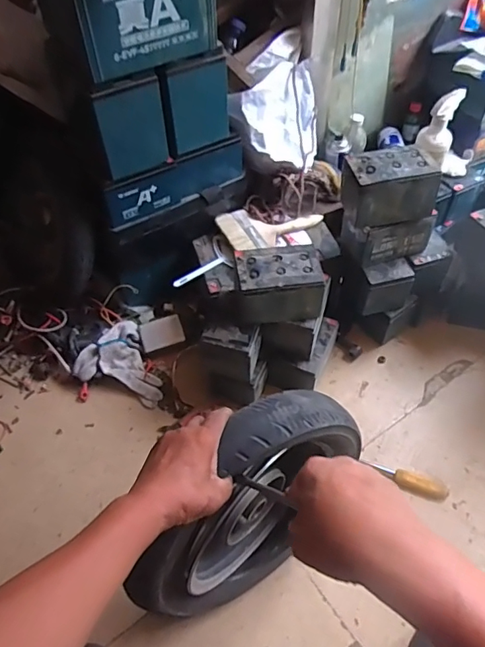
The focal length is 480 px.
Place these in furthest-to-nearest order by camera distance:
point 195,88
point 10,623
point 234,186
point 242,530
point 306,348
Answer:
point 234,186 → point 306,348 → point 195,88 → point 242,530 → point 10,623

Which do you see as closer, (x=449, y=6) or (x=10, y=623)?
(x=10, y=623)

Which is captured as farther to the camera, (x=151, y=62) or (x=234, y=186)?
(x=234, y=186)

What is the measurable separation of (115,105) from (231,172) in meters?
0.294

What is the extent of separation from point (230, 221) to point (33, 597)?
0.809 m

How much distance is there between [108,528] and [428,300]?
858mm

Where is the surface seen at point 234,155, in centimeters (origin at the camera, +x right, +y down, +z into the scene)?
(-1.5, -33.3, 95.9)

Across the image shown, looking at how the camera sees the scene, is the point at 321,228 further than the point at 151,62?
Yes

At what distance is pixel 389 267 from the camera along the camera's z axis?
0.965 meters

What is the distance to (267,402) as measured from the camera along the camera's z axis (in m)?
0.589

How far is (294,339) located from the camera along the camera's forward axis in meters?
0.905

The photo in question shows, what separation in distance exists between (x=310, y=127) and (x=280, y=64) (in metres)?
0.152

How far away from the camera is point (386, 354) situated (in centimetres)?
105.4

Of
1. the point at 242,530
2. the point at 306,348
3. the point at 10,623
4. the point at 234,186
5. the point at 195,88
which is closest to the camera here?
the point at 10,623

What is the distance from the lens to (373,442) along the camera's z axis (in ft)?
3.088

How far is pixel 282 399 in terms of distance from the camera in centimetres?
60.1

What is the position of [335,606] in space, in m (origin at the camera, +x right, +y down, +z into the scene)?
(0.148, 0.451, 0.770)

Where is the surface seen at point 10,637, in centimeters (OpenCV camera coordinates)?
(-15.9, 21.5, 33.0)

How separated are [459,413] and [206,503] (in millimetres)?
672

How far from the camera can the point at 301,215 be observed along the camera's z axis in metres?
1.070

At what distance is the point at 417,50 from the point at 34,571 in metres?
1.219

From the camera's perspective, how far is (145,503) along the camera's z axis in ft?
1.515

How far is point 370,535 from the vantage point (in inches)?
12.49
